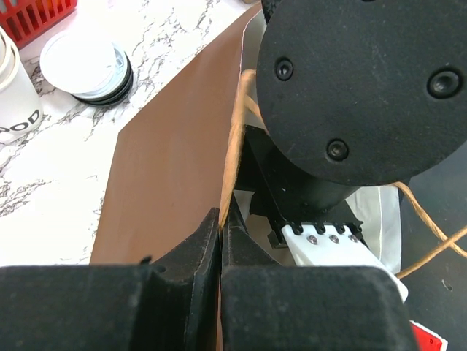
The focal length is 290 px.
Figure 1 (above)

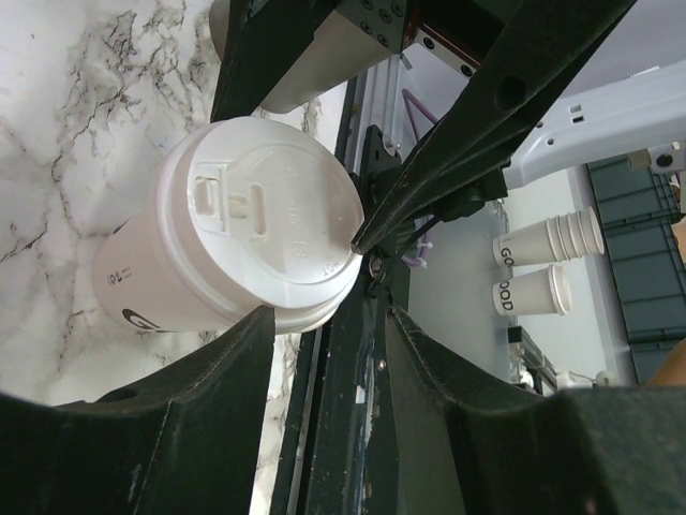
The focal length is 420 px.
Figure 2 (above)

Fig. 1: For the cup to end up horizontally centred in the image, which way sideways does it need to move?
Right.
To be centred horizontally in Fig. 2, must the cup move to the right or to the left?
Left.
